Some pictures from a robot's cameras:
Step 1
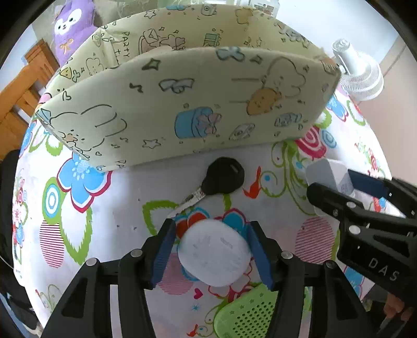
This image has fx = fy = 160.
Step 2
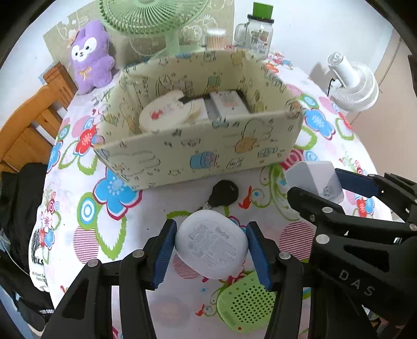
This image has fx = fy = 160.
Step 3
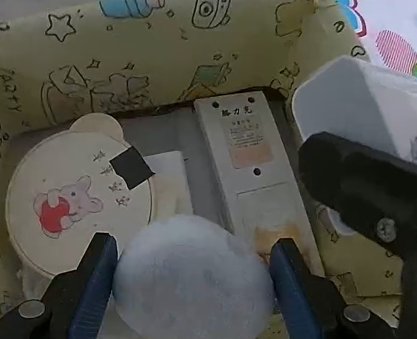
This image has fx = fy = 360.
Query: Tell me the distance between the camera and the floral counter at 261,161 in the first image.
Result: 15cm.
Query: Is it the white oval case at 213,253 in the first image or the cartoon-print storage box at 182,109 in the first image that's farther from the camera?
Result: The white oval case.
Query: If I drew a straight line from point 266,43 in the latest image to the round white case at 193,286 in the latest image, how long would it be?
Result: 13cm.
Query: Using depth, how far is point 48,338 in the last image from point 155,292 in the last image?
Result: 4cm.
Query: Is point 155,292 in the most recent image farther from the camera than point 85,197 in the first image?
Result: No.
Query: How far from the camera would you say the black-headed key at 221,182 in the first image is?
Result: 14cm.
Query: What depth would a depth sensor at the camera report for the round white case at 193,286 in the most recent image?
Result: 10cm.
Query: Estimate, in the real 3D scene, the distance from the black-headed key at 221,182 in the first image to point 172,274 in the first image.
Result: 9cm.
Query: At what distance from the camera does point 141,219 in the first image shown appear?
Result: 12cm.
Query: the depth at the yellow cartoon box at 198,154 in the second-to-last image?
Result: 14cm.
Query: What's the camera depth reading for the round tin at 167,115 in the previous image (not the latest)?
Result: 18cm.
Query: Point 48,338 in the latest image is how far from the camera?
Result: 7cm.
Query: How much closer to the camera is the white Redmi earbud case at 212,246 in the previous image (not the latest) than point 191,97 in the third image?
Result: 10cm.
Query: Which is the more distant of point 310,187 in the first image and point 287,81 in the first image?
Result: Point 310,187 in the first image.
